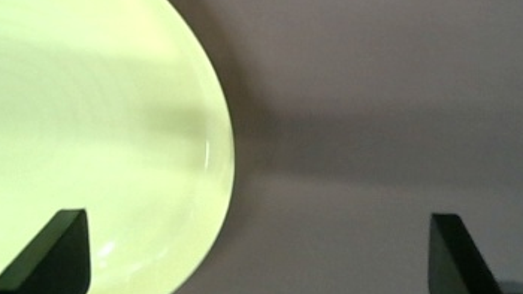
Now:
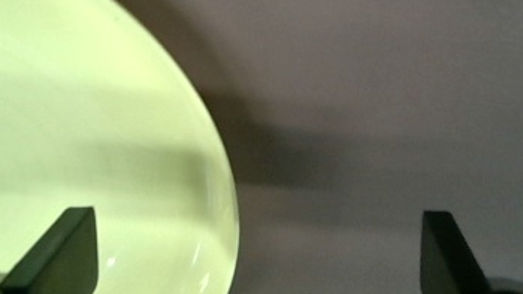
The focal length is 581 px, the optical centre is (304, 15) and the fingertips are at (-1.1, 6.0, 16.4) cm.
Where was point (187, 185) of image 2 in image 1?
[195, 143]
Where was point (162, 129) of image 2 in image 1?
[178, 94]
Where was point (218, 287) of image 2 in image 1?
[216, 221]
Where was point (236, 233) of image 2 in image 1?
[233, 178]
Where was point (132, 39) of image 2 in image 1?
[158, 15]
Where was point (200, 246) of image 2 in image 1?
[205, 190]
